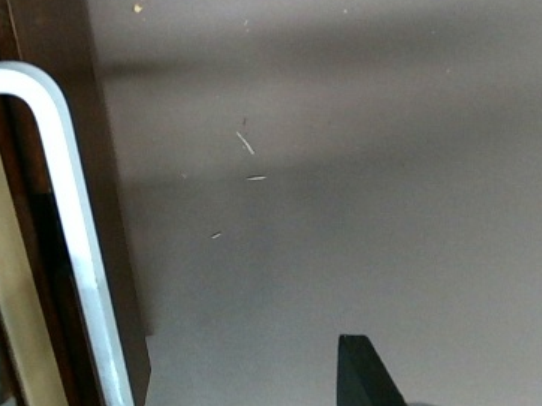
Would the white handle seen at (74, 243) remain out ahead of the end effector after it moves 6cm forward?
No.
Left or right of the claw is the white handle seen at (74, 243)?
left
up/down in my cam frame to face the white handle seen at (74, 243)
up
